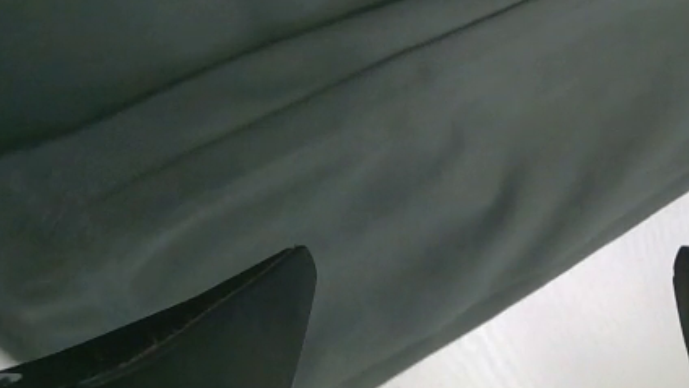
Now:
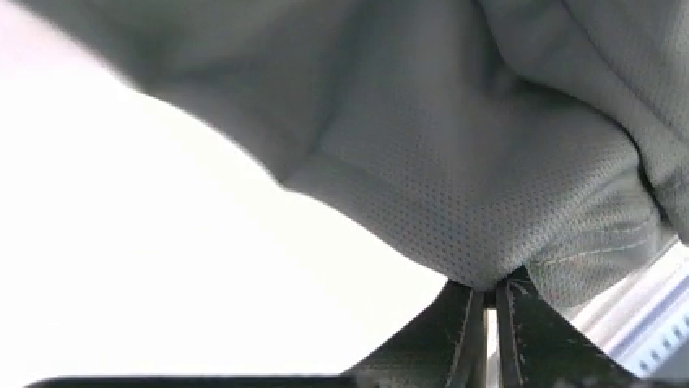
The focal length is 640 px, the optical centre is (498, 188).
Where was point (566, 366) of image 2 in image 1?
on the gripper
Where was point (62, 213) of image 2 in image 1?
[633, 250]
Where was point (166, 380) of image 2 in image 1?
on the gripper
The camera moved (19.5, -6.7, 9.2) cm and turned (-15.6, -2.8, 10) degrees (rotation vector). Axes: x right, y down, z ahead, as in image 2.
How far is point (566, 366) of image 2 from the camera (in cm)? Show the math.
Same point in image 1: it moves with the camera, so can't triangulate
Depth by eye ~ 8.1 cm
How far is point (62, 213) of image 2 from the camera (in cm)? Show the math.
Same point in image 1: (633, 250)
Lens distortion: small
Without the rotation = (633, 250) rotated by (15.6, 2.8, -10) degrees = (662, 47)
Shift in x = 662 - 62 = 600 px
Pixels from centre = 662 - 498 = 164 px
Depth = (focal length * move right - pixels from centre * move ahead) / shift = (640 * 19.5 - 164 * 9.2) / 600 = (12480 - 1508.8) / 600 = 10971.2 / 600 = 18.3 cm
